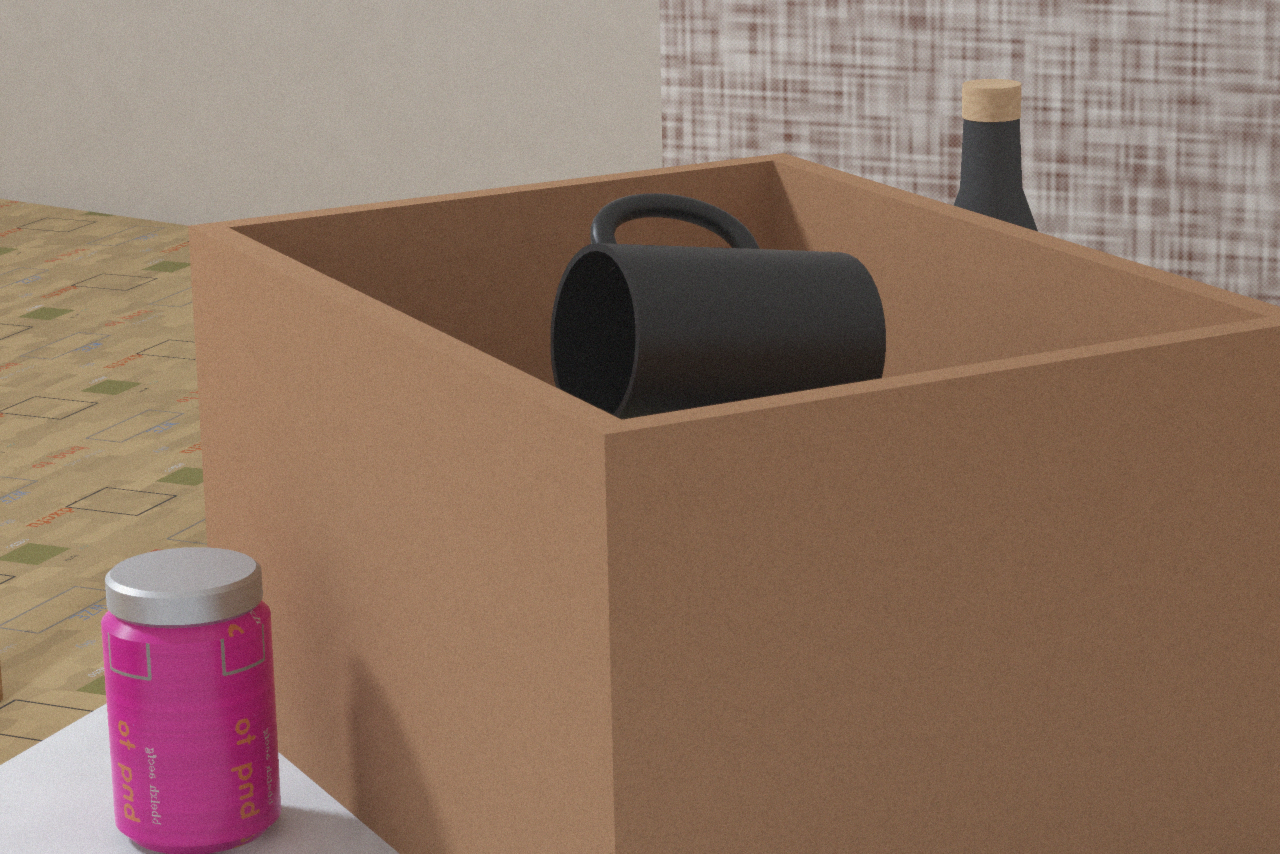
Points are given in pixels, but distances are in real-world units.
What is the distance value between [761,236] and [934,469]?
1.360ft

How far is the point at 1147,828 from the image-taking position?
1250 mm

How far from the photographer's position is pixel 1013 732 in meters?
1.209

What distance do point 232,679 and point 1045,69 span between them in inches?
31.14

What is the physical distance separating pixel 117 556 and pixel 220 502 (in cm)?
269.4

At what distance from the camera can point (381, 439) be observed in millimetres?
1277

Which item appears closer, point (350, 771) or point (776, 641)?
point (776, 641)

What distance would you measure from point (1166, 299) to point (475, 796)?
0.332 m

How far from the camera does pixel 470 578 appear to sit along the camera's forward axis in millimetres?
1219

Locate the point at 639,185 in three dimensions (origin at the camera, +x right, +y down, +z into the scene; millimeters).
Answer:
(0, -112, 1527)

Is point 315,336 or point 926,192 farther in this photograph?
point 926,192

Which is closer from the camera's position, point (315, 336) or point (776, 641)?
point (776, 641)

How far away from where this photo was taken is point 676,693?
1137mm

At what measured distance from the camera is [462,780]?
1253 millimetres

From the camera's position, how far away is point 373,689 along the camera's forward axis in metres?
1.323

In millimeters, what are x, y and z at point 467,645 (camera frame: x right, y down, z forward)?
(-64, 81, 1230)

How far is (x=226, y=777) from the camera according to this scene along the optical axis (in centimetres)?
131.7
